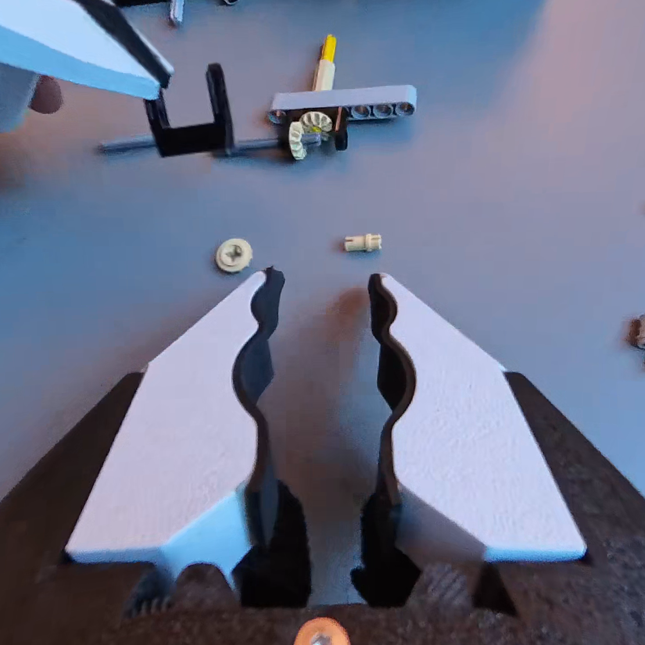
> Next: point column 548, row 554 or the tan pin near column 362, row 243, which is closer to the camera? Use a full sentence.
In the depth comparison of point column 548, row 554 and the tan pin near column 362, row 243, the closer one is point column 548, row 554.
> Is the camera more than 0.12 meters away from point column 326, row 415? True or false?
true
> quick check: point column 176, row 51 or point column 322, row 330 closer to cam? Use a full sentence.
In this photo, of point column 176, row 51 and point column 322, row 330, the one closer to the camera is point column 322, row 330.
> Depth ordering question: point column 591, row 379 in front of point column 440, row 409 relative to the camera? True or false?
false
